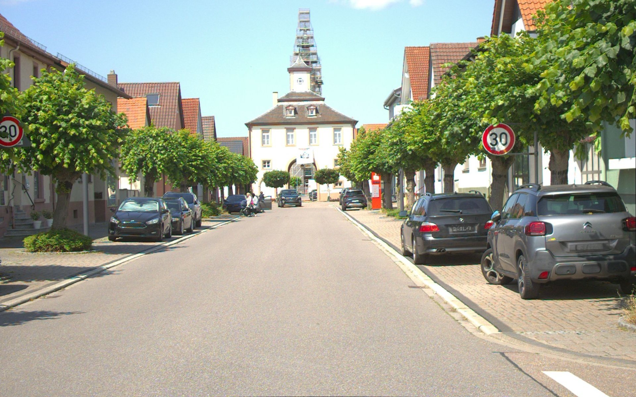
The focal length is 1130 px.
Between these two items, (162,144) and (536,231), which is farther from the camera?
(162,144)

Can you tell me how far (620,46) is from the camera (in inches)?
476

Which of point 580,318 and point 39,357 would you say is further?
point 580,318

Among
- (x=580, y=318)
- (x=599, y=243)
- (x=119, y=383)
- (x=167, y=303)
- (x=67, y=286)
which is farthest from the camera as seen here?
(x=67, y=286)

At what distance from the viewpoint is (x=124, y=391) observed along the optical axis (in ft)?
28.4

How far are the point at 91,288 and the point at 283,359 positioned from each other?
10581mm

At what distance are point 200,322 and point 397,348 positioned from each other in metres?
3.31

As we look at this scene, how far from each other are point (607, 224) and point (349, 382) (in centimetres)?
748

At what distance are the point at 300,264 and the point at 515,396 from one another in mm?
15518

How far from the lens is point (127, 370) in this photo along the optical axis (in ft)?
32.4

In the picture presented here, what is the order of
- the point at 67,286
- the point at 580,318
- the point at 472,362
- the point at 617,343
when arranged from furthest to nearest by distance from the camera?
the point at 67,286 → the point at 580,318 → the point at 617,343 → the point at 472,362

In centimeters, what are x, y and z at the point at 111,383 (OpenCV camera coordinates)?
(-164, 151, 912)

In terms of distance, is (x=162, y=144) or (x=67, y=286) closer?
(x=67, y=286)

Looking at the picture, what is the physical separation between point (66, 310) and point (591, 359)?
27.2ft

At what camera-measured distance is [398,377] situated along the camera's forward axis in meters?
9.38

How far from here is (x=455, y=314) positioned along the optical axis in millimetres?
15216

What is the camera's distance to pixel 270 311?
15.1 meters

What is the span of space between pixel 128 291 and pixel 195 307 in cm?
379

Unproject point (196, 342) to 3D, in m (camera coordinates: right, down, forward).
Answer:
(-1.25, 1.54, 11.87)

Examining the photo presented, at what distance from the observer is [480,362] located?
10.5 meters

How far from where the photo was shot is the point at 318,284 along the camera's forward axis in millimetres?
19646

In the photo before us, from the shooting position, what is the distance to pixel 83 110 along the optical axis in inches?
1177

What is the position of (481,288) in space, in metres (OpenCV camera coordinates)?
(2.74, 1.54, 18.74)
